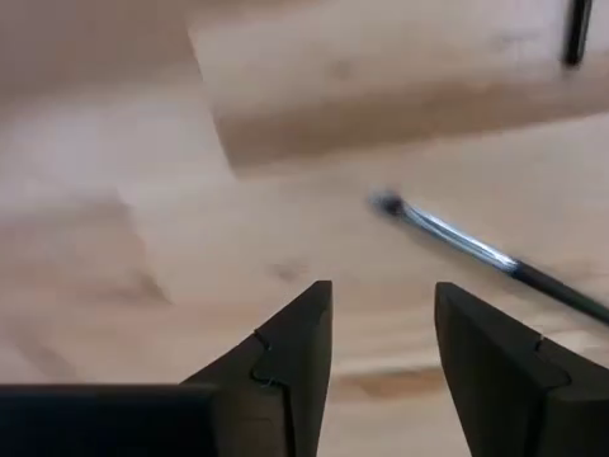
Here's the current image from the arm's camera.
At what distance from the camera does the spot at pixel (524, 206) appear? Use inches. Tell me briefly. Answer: The spot at pixel (524, 206) sits about 5.0 in away.
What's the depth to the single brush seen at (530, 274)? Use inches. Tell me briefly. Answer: 5.4 in or so.
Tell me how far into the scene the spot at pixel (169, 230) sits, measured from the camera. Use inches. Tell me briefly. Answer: 5.9 in or so.
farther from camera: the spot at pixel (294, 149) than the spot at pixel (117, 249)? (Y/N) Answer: N.
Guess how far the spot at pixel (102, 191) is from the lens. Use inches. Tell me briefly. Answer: Approximately 5.8 in.
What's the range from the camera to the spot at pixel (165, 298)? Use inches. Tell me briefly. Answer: 6.5 in from the camera.
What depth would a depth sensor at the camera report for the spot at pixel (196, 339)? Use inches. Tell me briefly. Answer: 6.8 in from the camera.
